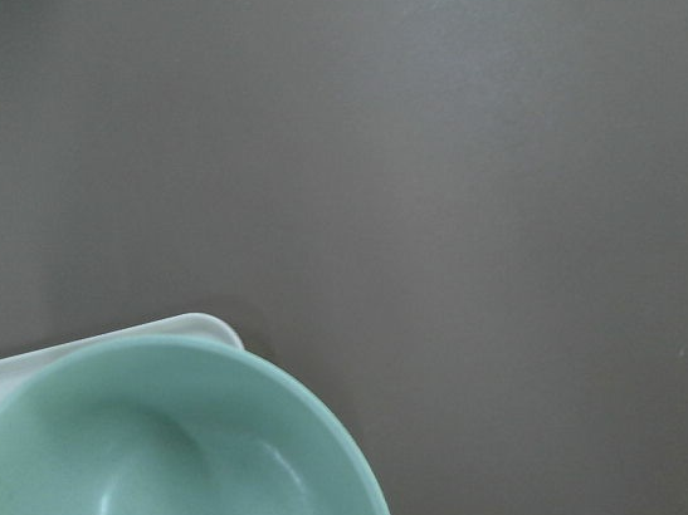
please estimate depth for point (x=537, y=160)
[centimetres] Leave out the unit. 36.9
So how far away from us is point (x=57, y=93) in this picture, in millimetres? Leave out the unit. 421
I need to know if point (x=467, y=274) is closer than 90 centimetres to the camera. yes
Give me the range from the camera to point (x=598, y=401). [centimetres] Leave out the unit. 34.1
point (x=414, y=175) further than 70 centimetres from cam no
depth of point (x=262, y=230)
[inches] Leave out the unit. 15.1
